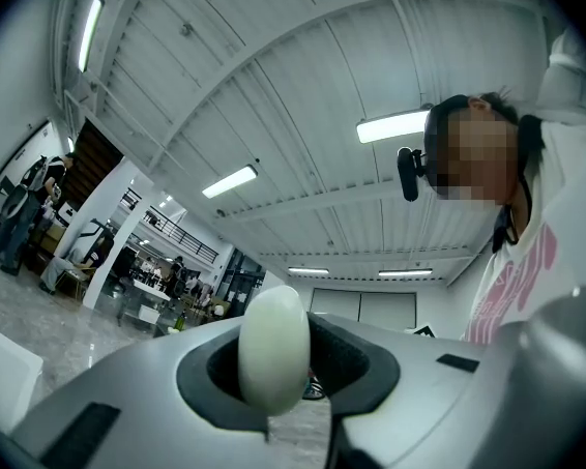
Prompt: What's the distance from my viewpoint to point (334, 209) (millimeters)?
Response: Its depth is about 2506 millimeters.

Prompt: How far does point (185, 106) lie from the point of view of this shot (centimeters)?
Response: Its depth is about 128.0 centimeters.

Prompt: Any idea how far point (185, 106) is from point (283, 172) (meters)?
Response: Roughly 1.520 meters.

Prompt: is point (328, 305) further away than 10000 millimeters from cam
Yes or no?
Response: No.

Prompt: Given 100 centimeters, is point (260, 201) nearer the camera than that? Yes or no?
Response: No.

